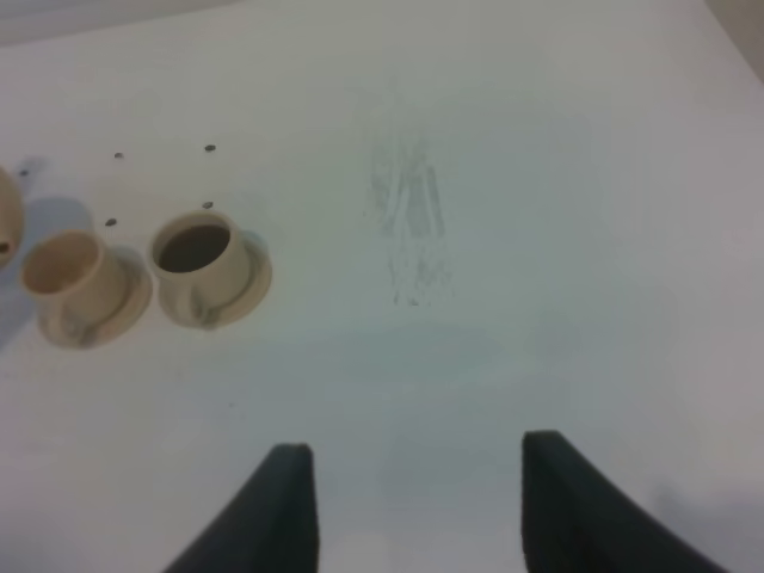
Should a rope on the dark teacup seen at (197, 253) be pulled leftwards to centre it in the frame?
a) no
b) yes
a

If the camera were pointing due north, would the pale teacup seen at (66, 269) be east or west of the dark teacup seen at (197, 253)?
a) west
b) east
a

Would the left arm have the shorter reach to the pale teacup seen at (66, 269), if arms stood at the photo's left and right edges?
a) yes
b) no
a

